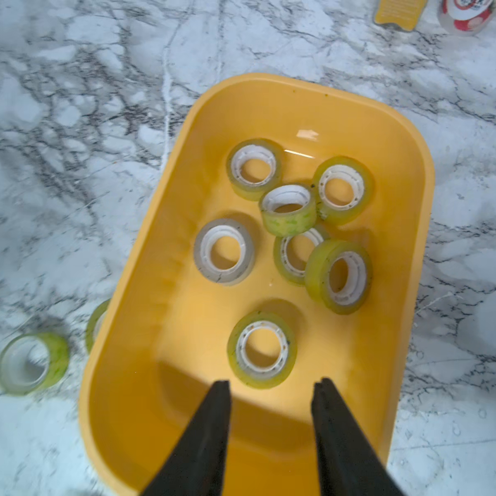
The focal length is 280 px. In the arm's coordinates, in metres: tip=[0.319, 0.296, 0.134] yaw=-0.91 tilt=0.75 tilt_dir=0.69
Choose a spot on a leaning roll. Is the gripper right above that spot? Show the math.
Leaning roll: pixel (340, 274)
Spot straight below the gripper: (278, 365)
Error right in the picture ~ 0.049 m
Error up in the picture ~ 0.062 m
Picture right, in the arm's axes = (cos(yaw), sin(yaw)) = (cos(-0.91), sin(-0.91)) = (0.614, -0.790)
Picture up, in the arm's axes = (-sin(yaw), cos(yaw)) = (0.790, 0.614)
Move = error right * picture right + error up * picture up = 0.049 * (0.614, -0.790) + 0.062 * (0.790, 0.614) = (0.079, -0.001) m
Goal = tip + move = (0.319, 0.296) + (0.079, -0.001) = (0.398, 0.295) m
Distance to move = sqrt(0.079**2 + (-0.001)**2) = 0.079 m
Lined up (within 0.02 m)? 0.079 >= 0.02, so no
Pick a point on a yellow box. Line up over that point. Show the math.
Yellow box: pixel (151, 343)
Spot straight below the gripper: (278, 365)
Error right in the picture ~ -0.093 m
Error up in the picture ~ 0.013 m
Picture right, in the arm's axes = (cos(yaw), sin(yaw)) = (cos(-0.91), sin(-0.91)) = (0.614, -0.790)
Picture up, in the arm's axes = (-sin(yaw), cos(yaw)) = (0.790, 0.614)
Move = error right * picture right + error up * picture up = -0.093 * (0.614, -0.790) + 0.013 * (0.790, 0.614) = (-0.047, 0.081) m
Goal = tip + move = (0.319, 0.296) + (-0.047, 0.081) = (0.272, 0.377) m
Distance to move = sqrt((-0.047)**2 + 0.081**2) = 0.094 m
Lined up to begin with (within 0.02 m)? 0.094 >= 0.02, so no
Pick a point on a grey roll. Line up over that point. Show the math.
Grey roll: pixel (224, 251)
Spot straight below the gripper: (278, 365)
Error right in the picture ~ -0.043 m
Error up in the picture ~ 0.079 m
Picture right, in the arm's axes = (cos(yaw), sin(yaw)) = (cos(-0.91), sin(-0.91)) = (0.614, -0.790)
Picture up, in the arm's axes = (-sin(yaw), cos(yaw)) = (0.790, 0.614)
Move = error right * picture right + error up * picture up = -0.043 * (0.614, -0.790) + 0.079 * (0.790, 0.614) = (0.036, 0.082) m
Goal = tip + move = (0.319, 0.296) + (0.036, 0.082) = (0.355, 0.378) m
Distance to move = sqrt(0.036**2 + 0.082**2) = 0.090 m
Lined up to begin with (within 0.02 m)? 0.090 >= 0.02, so no
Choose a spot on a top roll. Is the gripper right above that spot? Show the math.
Top roll: pixel (288, 210)
Spot straight below the gripper: (278, 365)
Error right in the picture ~ 0.009 m
Error up in the picture ~ 0.107 m
Picture right, in the arm's axes = (cos(yaw), sin(yaw)) = (cos(-0.91), sin(-0.91)) = (0.614, -0.790)
Picture up, in the arm's axes = (-sin(yaw), cos(yaw)) = (0.790, 0.614)
Move = error right * picture right + error up * picture up = 0.009 * (0.614, -0.790) + 0.107 * (0.790, 0.614) = (0.090, 0.059) m
Goal = tip + move = (0.319, 0.296) + (0.090, 0.059) = (0.409, 0.355) m
Distance to move = sqrt(0.090**2 + 0.059**2) = 0.108 m
Lined up (within 0.02 m)? 0.108 >= 0.02, so no
